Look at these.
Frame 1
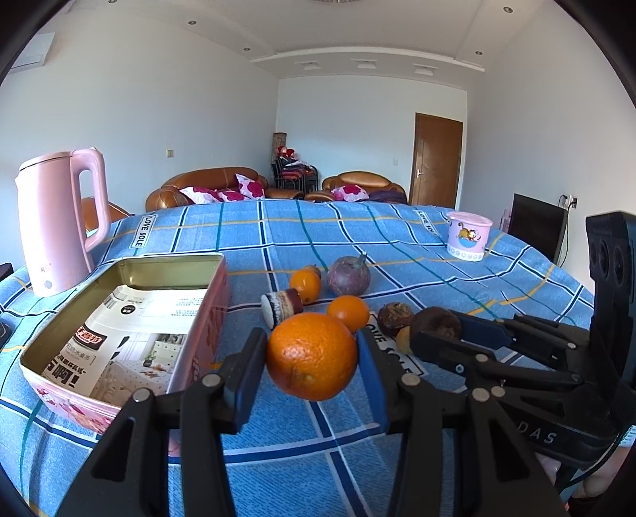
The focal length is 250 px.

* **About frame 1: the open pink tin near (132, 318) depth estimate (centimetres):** 20.2
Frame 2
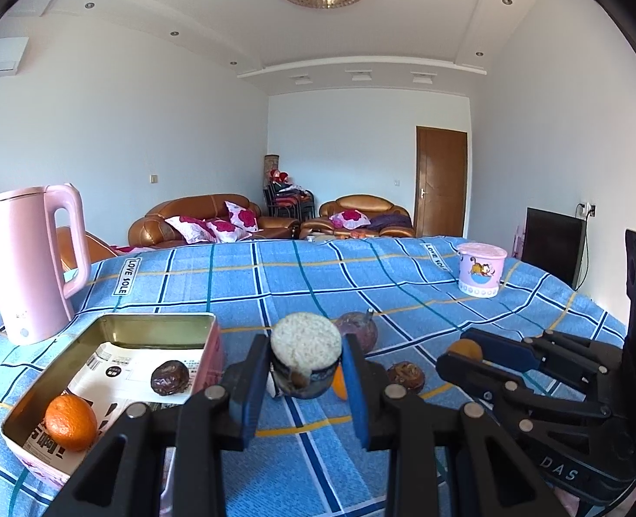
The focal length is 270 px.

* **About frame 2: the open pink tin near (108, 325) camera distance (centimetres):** 22.5
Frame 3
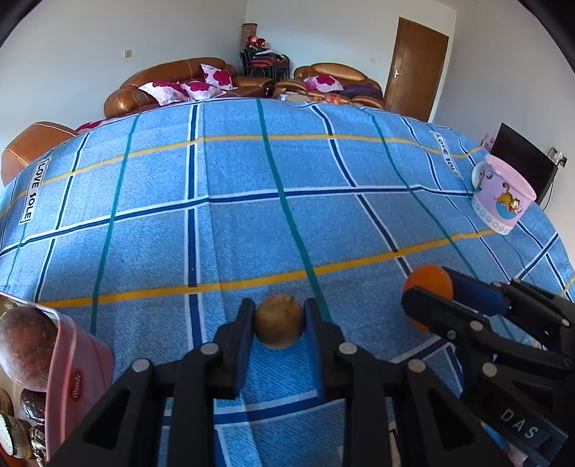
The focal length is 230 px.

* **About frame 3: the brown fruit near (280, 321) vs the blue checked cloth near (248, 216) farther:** blue checked cloth
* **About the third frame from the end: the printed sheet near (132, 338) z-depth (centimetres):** 17.6
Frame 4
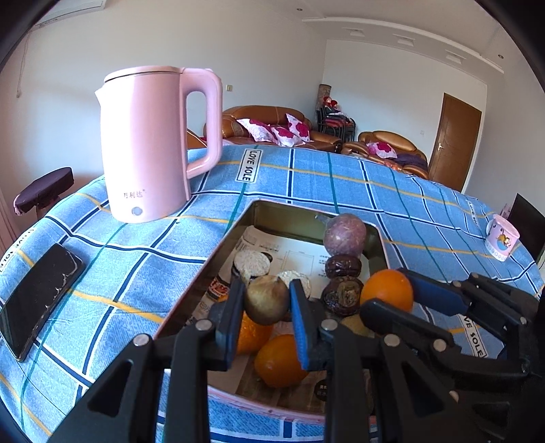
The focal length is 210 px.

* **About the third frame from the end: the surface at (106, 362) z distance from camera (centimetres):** 19.9
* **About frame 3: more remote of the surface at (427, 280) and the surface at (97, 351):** surface at (427, 280)
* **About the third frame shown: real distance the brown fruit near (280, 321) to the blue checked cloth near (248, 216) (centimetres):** 9.7
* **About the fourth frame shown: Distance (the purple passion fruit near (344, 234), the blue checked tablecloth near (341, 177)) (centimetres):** 22.6
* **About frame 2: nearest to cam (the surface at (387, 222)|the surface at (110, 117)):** surface at (110, 117)
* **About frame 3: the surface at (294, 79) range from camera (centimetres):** 277.8
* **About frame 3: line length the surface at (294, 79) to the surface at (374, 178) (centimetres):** 333.9
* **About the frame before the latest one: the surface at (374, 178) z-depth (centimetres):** 23.8
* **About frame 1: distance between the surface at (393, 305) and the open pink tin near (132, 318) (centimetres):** 26.8
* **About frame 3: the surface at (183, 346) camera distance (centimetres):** 10.7
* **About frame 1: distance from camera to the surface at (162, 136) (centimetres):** 201.1
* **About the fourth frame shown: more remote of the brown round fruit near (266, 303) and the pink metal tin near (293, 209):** pink metal tin
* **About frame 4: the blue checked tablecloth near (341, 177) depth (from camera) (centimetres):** 37.3
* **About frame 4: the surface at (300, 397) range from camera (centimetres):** 10.8
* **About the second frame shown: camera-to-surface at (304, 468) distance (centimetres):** 13.3
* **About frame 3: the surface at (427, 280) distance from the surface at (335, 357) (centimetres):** 7.6
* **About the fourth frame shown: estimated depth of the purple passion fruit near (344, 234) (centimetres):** 18.7
